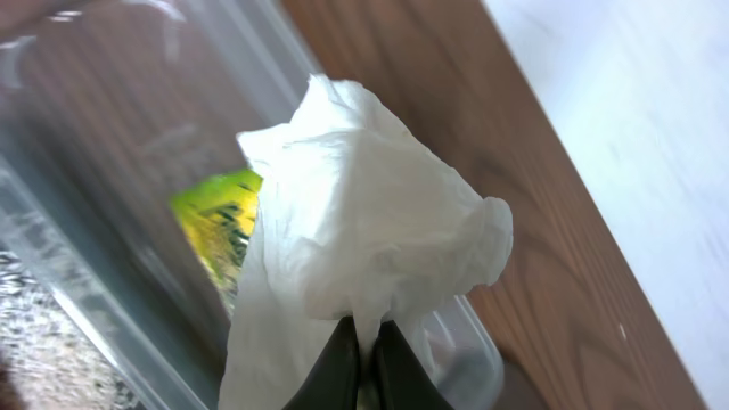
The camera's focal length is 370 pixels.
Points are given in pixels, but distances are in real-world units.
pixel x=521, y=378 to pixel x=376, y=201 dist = 29 centimeters
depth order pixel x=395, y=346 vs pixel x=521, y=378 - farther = pixel x=521, y=378
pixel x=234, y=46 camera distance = 25 centimeters
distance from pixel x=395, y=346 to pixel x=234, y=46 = 24 centimeters
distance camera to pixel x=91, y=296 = 21 centimeters
